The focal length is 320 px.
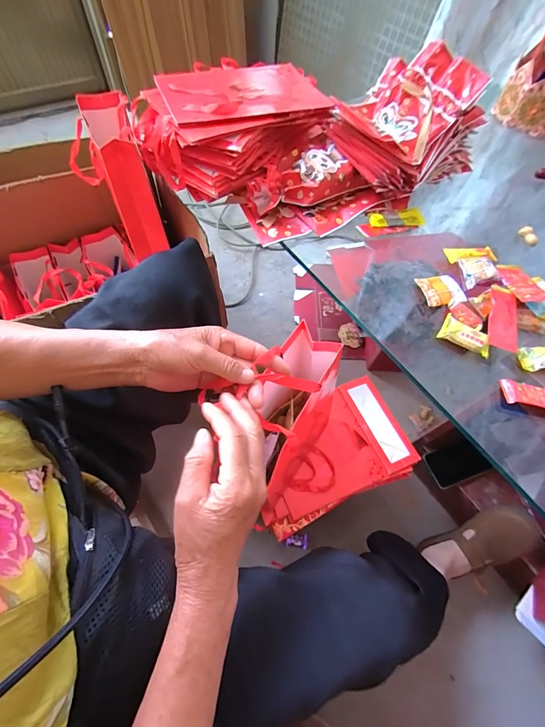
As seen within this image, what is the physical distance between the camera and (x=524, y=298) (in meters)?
0.41

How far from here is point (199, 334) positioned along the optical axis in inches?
12.42

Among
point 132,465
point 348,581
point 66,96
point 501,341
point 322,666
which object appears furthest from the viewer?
point 66,96

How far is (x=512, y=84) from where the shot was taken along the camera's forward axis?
2.173ft

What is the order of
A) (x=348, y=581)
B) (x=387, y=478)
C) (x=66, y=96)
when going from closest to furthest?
1. (x=348, y=581)
2. (x=387, y=478)
3. (x=66, y=96)

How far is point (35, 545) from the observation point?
0.24 metres

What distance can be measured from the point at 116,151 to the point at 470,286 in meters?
0.57

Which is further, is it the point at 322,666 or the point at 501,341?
the point at 501,341

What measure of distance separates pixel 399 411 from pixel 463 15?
0.96 m

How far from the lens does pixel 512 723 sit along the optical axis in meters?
0.64

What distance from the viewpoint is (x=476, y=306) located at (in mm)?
432

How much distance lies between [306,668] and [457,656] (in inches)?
23.26

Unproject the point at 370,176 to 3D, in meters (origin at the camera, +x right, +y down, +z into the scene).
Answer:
(0.149, -0.286, 0.487)

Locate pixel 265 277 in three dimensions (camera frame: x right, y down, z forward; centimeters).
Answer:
(-2.3, -29.4, 109.7)

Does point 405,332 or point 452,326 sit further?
point 405,332

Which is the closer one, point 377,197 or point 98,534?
point 98,534

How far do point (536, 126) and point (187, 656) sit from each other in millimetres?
1034

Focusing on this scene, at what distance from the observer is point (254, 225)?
0.51m

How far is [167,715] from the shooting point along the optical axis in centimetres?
20.5

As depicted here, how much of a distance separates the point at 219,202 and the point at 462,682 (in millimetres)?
1507

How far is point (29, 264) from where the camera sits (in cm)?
74.9

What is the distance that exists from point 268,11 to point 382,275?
153.6 cm

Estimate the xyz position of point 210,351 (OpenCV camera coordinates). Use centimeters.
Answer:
(-5.9, -1.1, 30.4)
